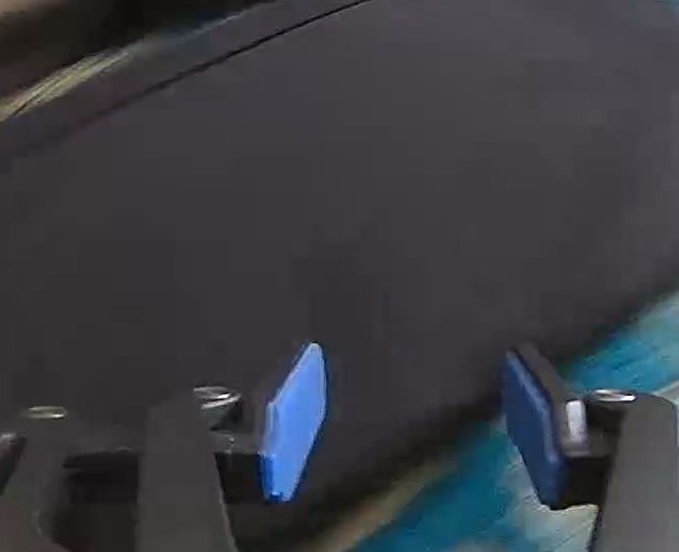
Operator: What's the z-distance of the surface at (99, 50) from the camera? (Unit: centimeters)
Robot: 33.8 cm
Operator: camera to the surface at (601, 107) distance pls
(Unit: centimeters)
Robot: 23.2 cm
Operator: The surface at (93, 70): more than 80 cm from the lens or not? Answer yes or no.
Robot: no
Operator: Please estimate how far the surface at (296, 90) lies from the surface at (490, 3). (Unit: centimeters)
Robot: 9.0 cm
